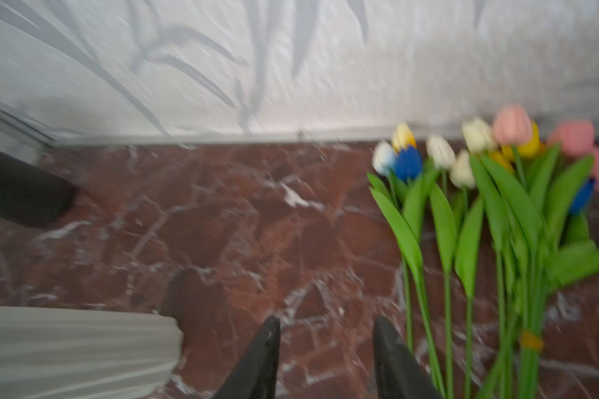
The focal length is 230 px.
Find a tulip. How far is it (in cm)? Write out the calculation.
Position in the image: (572, 133)
Edges: (570, 119), (570, 157)
Size in pixels = 157 − 119 = 38 px
Actual size ≈ 4.1 cm
Depth = focal length × actual size ÷ size in pixels = 230 × 4.1 ÷ 38 = 24.8 cm
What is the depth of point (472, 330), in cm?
24.7
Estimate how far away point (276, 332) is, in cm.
8.6
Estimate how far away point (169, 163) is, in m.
0.460
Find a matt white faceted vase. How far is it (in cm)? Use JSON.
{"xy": [70, 353], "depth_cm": 19.3}
